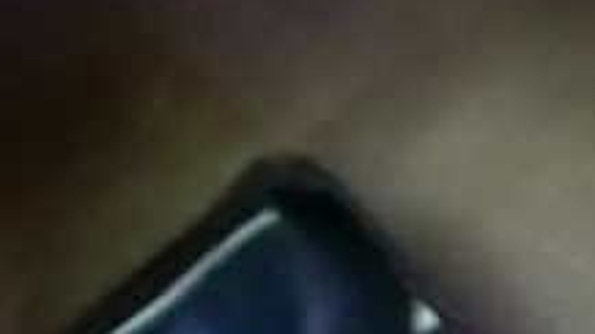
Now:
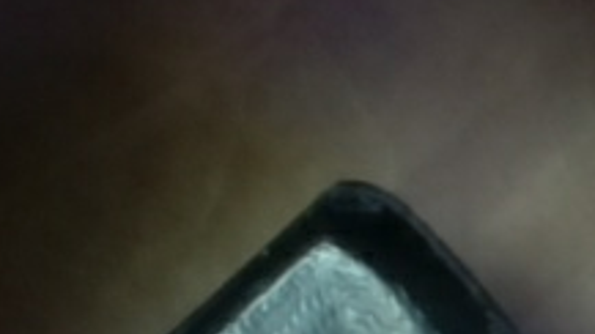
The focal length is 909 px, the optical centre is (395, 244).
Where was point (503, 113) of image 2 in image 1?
[428, 59]
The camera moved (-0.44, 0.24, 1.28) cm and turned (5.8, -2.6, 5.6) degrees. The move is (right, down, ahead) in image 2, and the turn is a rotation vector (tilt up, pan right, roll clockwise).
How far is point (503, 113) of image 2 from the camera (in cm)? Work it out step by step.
Same point in image 1: (428, 59)
Lens distortion: small
Without the rotation = (428, 59) rotated by (-5.8, 2.6, -5.6) degrees = (455, 148)
Shift in x = 455 - 503 = -48 px
Pixels from centre = 455 - 395 = 60 px
Depth = (focal length * move right - pixels from centre * move ahead) / shift = (909 * (-0.44) - 60 * 1.28) / (-48) = (-399.96 - 76.8) / (-48) = -476.76 / (-48) = 9.9 cm
